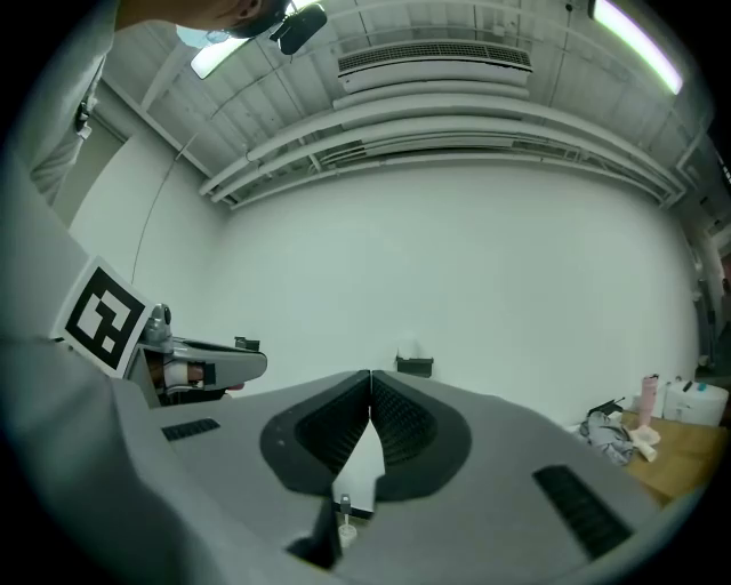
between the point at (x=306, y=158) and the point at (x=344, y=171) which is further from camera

The point at (x=306, y=158).

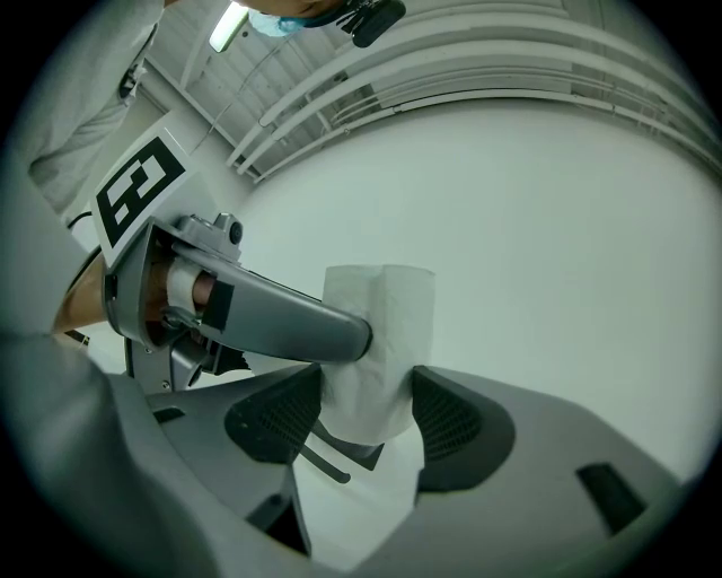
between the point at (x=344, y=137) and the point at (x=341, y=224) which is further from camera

The point at (x=344, y=137).

